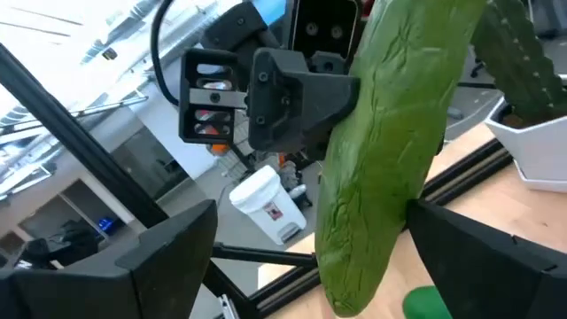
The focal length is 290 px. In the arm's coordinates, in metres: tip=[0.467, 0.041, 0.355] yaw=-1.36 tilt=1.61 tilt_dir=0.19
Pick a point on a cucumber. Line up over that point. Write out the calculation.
Cucumber: at (408, 62)
Where the gripper would land: (342, 248)
Error right in the image ≈ 0.057 m
Error up in the image ≈ 0.003 m
Image right, in the arm's axes = (cos(yaw), sin(yaw)) = (cos(-1.36), sin(-1.36)) = (0.209, -0.978)
Image up, in the arm's axes = (-sin(yaw), cos(yaw)) = (0.978, 0.209)
Move = error right × image right + error up × image up = 0.057 × (0.209, -0.978) + 0.003 × (0.978, 0.209) = (0.015, -0.055) m
New position = tip + move = (0.467, 0.041) + (0.015, -0.055) = (0.482, -0.014) m
Length of the move = √(0.015² + (-0.055)²) = 0.057 m
Lined up before the move (within 0.02 m)? 0.057 ≥ 0.02, so no
